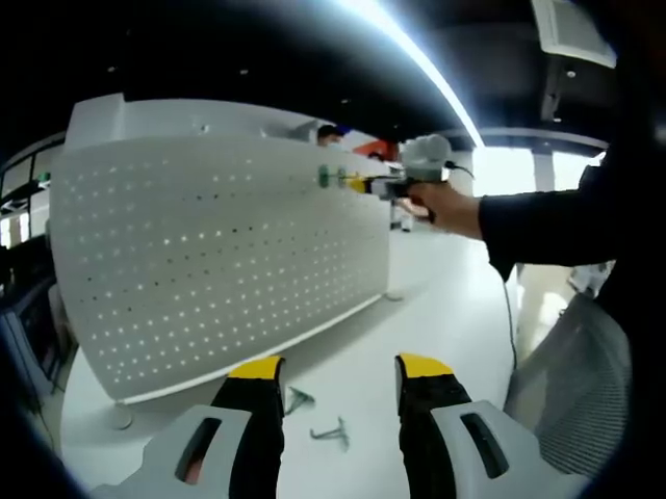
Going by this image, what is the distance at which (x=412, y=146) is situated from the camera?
29.7cm

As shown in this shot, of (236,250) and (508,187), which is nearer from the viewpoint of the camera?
(236,250)

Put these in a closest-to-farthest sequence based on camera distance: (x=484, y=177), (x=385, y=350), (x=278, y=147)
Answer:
(x=278, y=147), (x=385, y=350), (x=484, y=177)

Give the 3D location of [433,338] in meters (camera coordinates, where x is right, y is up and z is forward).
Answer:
(0.195, -0.169, 0.393)

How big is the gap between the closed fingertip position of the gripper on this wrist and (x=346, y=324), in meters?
0.37

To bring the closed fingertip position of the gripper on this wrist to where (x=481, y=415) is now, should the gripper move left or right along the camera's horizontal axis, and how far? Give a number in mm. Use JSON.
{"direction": "right", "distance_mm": 49}

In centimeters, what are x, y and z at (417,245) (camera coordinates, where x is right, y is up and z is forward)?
(51.7, 5.4, 134.0)

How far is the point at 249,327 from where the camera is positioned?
33.1 cm

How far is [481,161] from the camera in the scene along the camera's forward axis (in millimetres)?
3929

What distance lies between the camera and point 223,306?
11.56 inches

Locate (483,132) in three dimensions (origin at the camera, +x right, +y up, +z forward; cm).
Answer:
(310.1, 257.1, 337.5)

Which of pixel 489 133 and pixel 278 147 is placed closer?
pixel 278 147

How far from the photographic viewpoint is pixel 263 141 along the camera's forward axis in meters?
0.30

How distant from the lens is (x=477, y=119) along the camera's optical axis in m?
3.10

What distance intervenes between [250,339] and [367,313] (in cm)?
29.3

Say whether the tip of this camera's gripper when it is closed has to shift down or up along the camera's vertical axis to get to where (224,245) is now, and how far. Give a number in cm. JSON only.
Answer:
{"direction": "up", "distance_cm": 6.2}

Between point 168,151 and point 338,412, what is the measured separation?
0.41 m

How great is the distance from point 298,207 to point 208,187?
0.16m

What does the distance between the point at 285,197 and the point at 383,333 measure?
0.33 meters

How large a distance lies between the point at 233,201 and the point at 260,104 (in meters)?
3.04

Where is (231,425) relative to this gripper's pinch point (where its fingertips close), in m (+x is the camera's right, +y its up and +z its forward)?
(-0.030, -0.003, -0.076)

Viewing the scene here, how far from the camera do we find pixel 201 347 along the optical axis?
0.27 meters

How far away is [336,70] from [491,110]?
2955 millimetres

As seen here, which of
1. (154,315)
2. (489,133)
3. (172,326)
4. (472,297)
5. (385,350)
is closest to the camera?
(154,315)

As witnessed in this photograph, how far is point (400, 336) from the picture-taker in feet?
1.36

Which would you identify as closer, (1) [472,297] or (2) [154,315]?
(2) [154,315]

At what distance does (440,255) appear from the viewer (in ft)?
3.51
